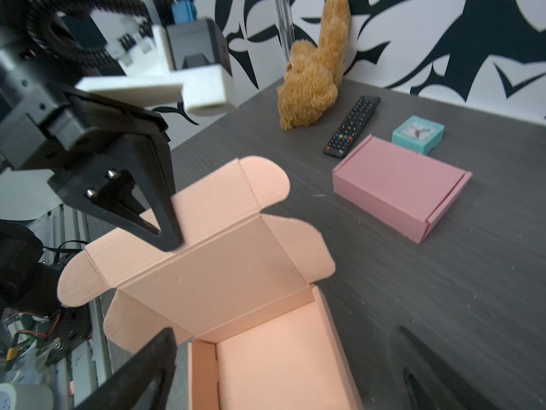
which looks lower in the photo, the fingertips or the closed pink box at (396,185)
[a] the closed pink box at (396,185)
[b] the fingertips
b
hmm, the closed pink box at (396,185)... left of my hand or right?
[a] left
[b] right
b
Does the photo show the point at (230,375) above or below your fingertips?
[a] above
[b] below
b
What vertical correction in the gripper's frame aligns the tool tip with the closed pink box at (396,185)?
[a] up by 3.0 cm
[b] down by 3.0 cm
b
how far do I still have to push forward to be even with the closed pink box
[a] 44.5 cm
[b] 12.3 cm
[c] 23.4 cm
c
